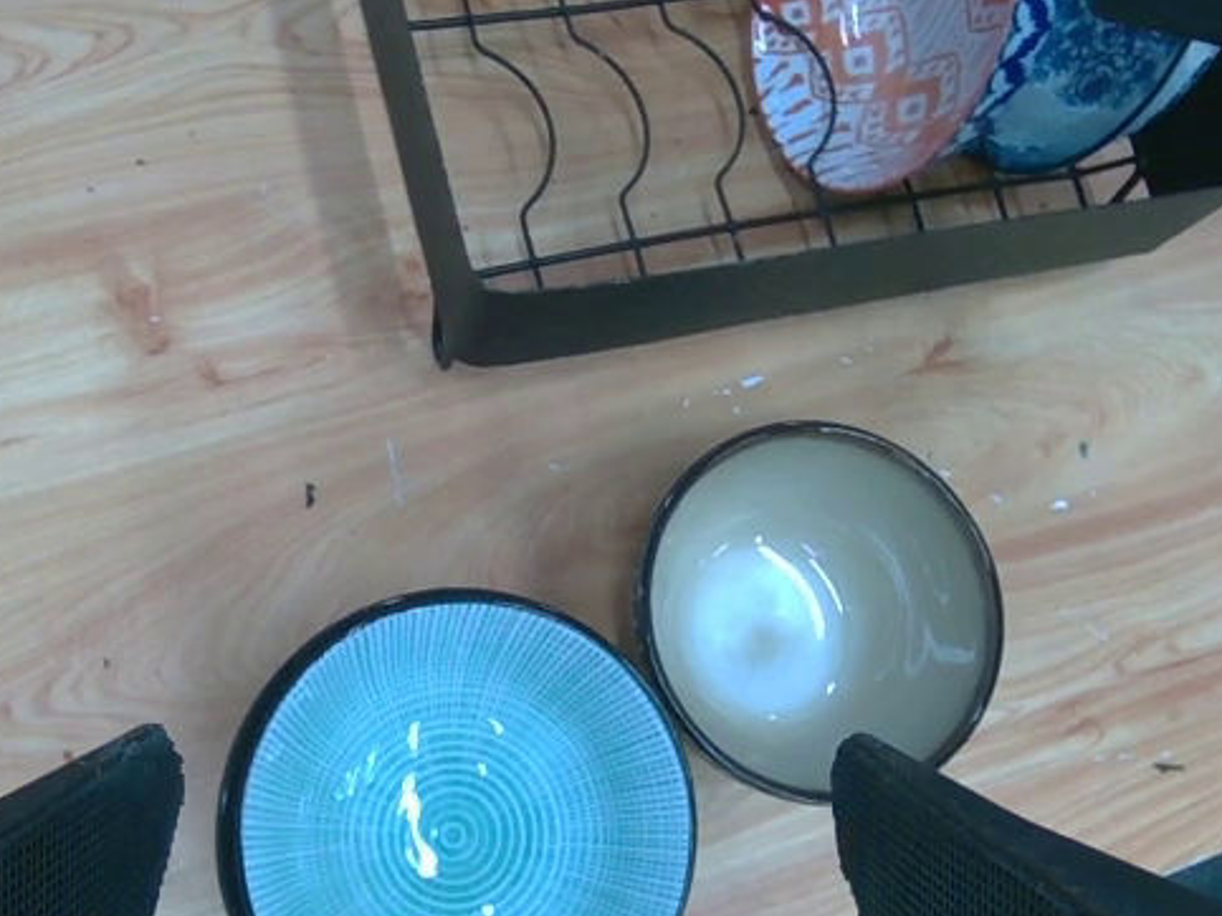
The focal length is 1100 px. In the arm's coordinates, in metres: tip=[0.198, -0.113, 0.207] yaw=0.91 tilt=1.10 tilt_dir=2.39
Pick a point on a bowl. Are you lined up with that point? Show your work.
Bowl: pixel (454, 788)
Where the gripper would land if lowered vertically: (416, 793)
Error right in the picture ≈ 0.010 m
Error up in the picture ≈ 0.002 m
Picture right, in the arm's axes = (cos(yaw), sin(yaw)) = (cos(0.91), sin(0.91)) = (0.614, 0.790)
Picture up, in the arm's axes = (-sin(yaw), cos(yaw)) = (-0.790, 0.614)
Move = error right × picture right + error up × picture up = 0.010 × (0.614, 0.790) + 0.002 × (-0.790, 0.614) = (0.005, 0.009) m
Target = tip + move = (0.198, -0.113) + (0.005, 0.009) = (0.203, -0.104) m
Distance to move = √(0.005² + 0.009²) = 0.010 m
Lined up (within 0.02 m)? 0.010 < 0.02, so yes
